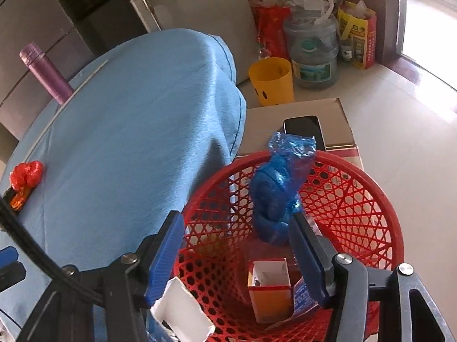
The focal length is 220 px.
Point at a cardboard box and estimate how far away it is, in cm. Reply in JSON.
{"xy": [263, 120], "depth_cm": 46.6}
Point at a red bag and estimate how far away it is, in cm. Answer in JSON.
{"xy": [269, 19], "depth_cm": 97.4}
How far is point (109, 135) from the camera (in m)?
0.307
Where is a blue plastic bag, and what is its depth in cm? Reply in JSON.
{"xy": [275, 184], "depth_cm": 23.4}
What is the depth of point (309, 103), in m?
0.461
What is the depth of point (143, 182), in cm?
22.9
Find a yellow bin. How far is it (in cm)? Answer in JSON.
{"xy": [271, 92], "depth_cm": 91.8}
